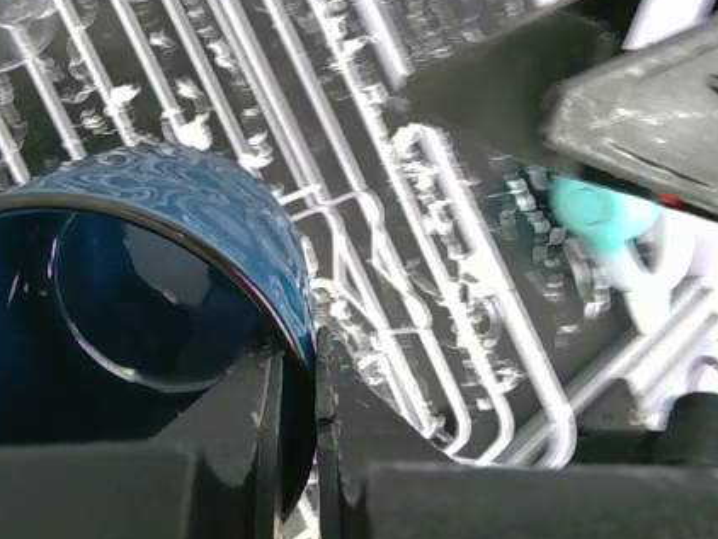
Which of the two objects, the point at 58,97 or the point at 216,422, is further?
the point at 58,97

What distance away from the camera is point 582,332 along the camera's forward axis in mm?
589

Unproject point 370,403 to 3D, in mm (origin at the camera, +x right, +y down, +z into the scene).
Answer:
(2, 20, 98)

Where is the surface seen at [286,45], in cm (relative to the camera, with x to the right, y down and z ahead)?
(-5.0, -15.6, 45.3)

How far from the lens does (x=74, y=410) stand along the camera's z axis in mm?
166

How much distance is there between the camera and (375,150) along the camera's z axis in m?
0.48

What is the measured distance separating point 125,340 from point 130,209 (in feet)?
0.28

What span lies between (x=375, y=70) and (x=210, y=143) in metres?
0.16

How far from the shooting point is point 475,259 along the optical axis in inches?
20.63

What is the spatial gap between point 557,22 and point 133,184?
167 mm

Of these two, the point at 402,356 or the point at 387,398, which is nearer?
the point at 387,398

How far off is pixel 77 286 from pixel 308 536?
0.26m

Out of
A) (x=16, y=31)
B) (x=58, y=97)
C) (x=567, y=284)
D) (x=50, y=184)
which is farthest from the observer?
(x=567, y=284)

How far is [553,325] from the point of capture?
56.6cm

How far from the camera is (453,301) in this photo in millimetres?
500

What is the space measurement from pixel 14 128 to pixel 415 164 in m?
0.28

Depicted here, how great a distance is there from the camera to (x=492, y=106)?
0.23 meters

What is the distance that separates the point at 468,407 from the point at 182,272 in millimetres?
338

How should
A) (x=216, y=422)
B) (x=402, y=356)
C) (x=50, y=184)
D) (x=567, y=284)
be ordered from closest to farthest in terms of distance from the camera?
(x=216, y=422) < (x=50, y=184) < (x=402, y=356) < (x=567, y=284)

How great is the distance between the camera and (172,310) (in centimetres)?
19.3

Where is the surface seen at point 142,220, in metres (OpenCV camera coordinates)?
(-0.037, -0.008, 0.111)

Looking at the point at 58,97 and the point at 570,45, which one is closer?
the point at 570,45

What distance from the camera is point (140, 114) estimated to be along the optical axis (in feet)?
1.23
